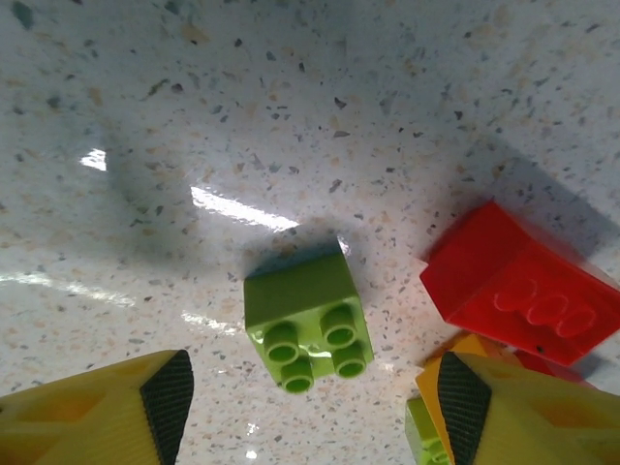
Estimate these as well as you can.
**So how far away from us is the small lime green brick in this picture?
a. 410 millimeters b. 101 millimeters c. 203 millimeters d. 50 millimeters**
b

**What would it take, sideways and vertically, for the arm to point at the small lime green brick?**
3 millimeters left and 5 millimeters up.

